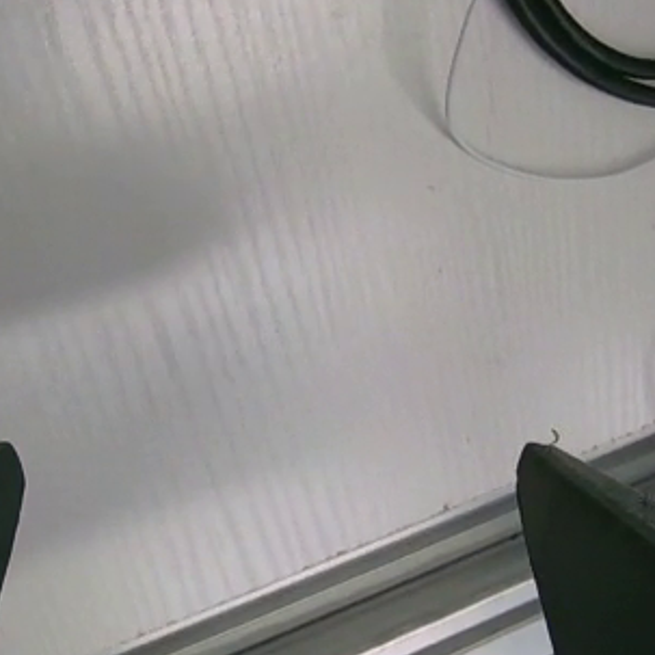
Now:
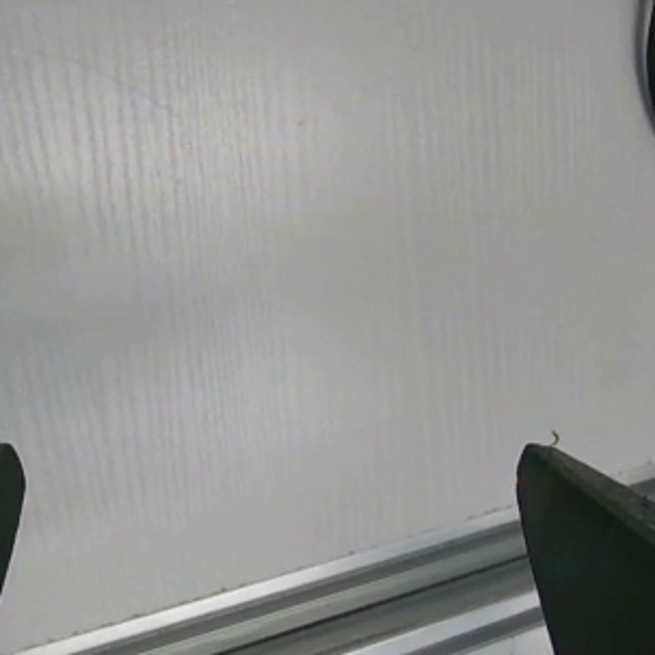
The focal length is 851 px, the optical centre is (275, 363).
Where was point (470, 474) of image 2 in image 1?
[291, 516]
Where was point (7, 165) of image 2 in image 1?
out of view
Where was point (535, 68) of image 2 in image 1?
out of view
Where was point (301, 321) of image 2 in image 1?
out of view
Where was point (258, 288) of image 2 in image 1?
out of view
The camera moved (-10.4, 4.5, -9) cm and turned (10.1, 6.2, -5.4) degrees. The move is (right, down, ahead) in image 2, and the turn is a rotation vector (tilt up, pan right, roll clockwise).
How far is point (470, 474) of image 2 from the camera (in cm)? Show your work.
Match in image 1: (291, 516)
Lens distortion: small
Corrected for the turn = (291, 516) rotated by (-10.1, -6.2, 5.4) degrees = (174, 675)
Shift in x = 174 - 470 = -296 px
Pixels from centre = 174 - 275 = -101 px
Depth = (focal length * move right - pixels from centre * move ahead) / shift = (851 * (-10.4) - (-101) * (-9)) / (-296) = (-8850.4 - 909) / (-296) = -9759.4 / (-296) = 33.0 cm
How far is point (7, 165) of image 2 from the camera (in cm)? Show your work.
Match in image 1: out of view, so can't triangulate
Estimated depth ≈ 23.7 cm
